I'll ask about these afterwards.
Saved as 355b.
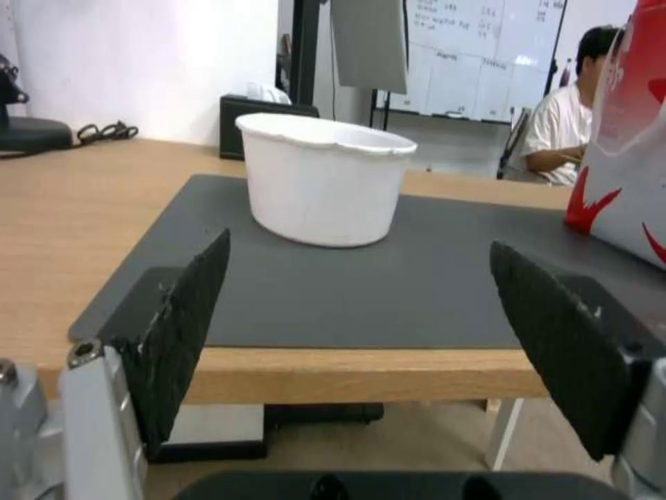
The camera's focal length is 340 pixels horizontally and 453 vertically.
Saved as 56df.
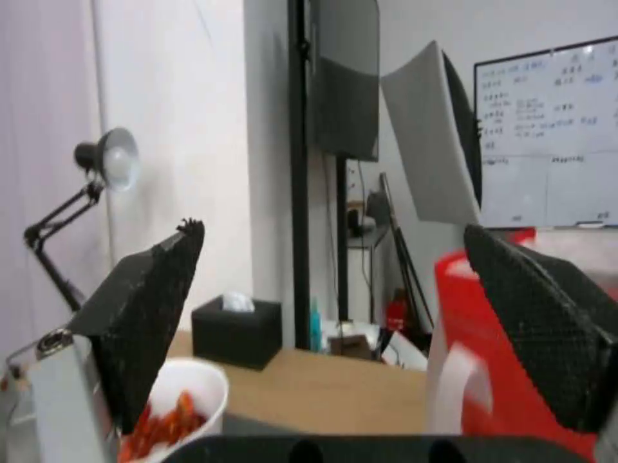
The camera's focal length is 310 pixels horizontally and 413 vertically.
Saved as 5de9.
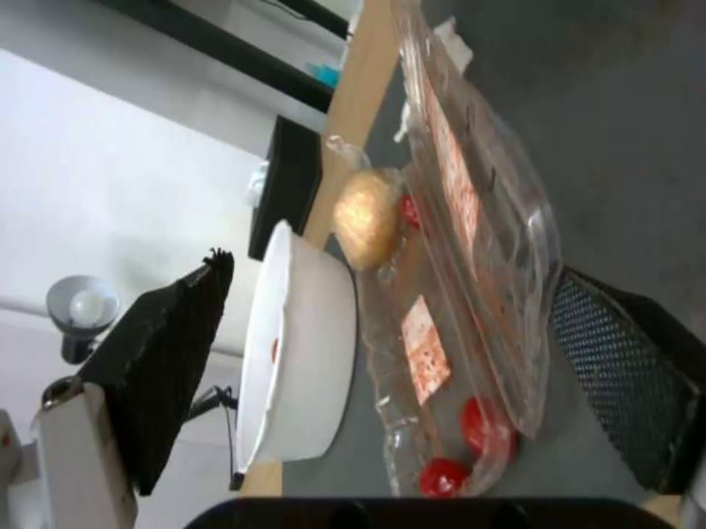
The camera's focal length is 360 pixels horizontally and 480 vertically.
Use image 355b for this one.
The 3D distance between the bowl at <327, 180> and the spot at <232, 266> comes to 12 cm.
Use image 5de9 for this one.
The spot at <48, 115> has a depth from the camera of 68 cm.
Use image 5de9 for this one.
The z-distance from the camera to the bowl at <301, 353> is 35 cm.
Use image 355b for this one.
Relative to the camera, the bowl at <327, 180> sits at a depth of 36 cm.
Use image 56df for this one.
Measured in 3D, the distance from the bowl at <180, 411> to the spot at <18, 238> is 106 cm.
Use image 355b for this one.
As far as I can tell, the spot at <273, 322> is 27 cm from the camera.
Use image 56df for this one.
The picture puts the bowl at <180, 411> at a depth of 53 cm.
